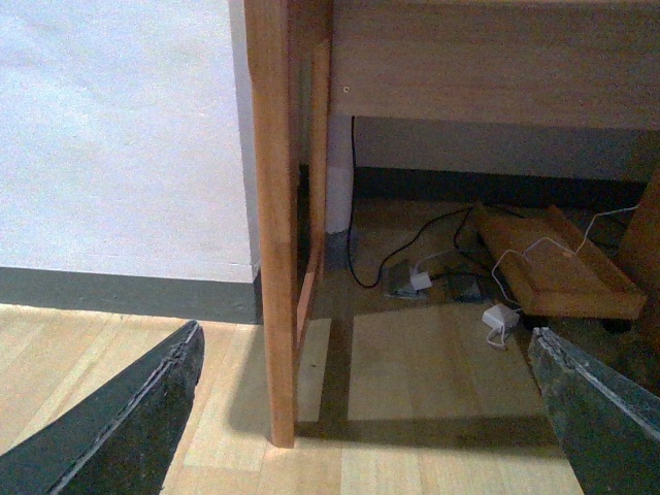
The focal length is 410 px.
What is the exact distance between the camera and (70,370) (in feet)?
2.599

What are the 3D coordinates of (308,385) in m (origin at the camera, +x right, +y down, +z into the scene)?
(-0.038, 0.242, 0.755)

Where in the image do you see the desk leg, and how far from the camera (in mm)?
[270,228], 438 mm

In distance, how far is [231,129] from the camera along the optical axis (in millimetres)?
678

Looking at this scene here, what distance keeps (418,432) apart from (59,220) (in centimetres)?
75.9

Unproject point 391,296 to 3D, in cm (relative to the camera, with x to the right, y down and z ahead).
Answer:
(15.1, 10.5, 100.6)

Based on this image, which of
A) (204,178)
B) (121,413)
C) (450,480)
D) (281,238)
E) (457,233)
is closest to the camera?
(121,413)

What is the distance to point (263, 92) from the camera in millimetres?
366

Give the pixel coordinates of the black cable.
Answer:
(352, 260)

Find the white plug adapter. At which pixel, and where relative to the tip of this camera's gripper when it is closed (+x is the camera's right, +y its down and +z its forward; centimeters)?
(500, 317), offset (37.6, 12.2, 82.2)

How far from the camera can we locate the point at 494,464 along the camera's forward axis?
628 mm

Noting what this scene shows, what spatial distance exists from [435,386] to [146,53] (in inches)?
29.23

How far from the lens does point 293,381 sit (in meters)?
0.560

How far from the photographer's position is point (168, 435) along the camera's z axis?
8.4 cm

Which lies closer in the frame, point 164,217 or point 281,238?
point 281,238

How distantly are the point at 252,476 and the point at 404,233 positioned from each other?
864mm

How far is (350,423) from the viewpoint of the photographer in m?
0.686

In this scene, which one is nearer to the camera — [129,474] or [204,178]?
[129,474]

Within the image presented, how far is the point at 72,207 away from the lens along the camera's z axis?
0.764 m

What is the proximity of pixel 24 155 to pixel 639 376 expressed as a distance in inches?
49.24
